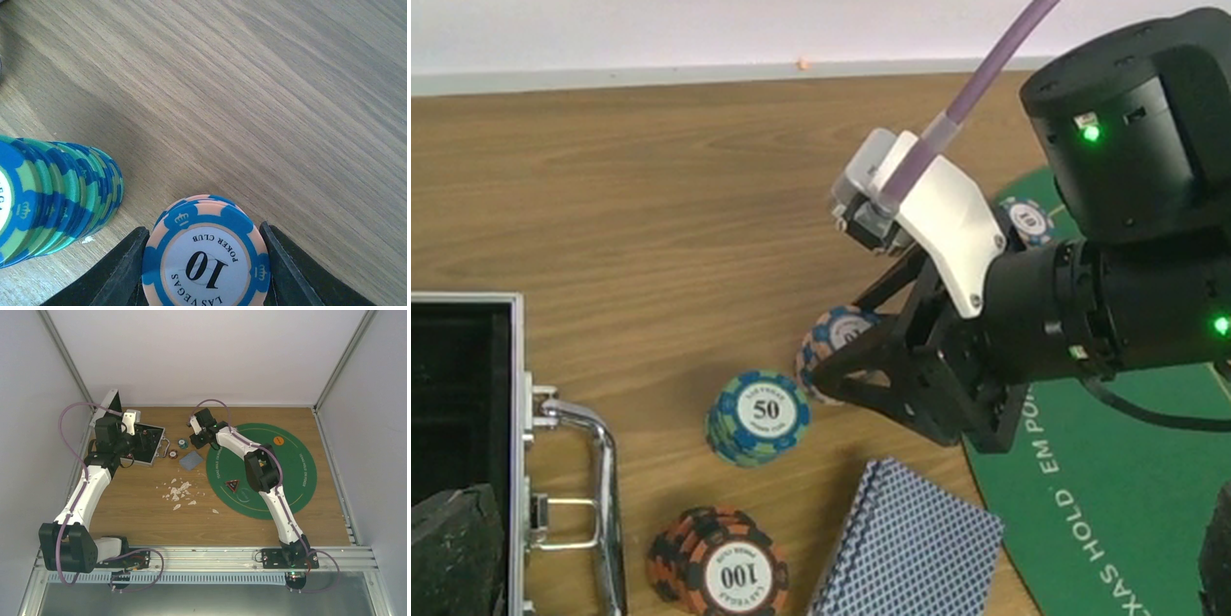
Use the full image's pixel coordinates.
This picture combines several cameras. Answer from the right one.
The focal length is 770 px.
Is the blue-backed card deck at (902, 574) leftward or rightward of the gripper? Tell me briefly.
Right, that's it.

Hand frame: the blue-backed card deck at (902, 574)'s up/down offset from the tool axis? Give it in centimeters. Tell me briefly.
Estimate: 19.3cm down.

